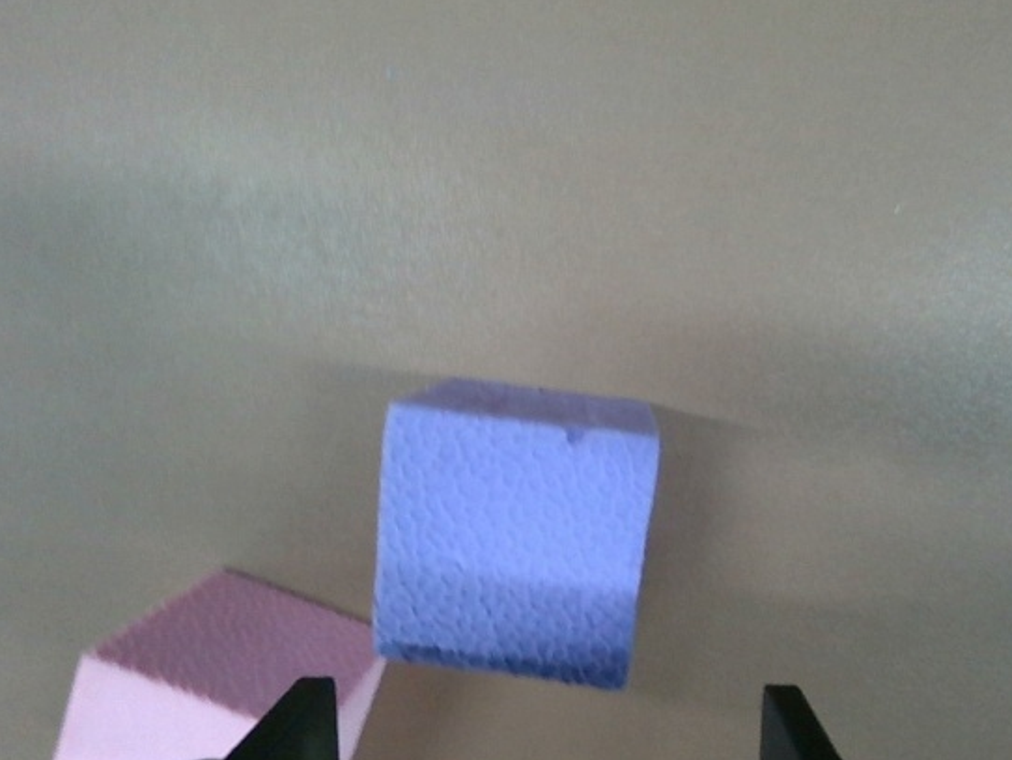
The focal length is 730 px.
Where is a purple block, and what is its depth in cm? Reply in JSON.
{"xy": [518, 488], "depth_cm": 15.5}
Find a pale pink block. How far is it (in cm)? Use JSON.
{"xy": [172, 691], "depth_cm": 17.1}
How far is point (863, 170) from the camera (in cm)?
19.6
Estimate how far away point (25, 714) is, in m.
0.243
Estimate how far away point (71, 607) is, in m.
0.235
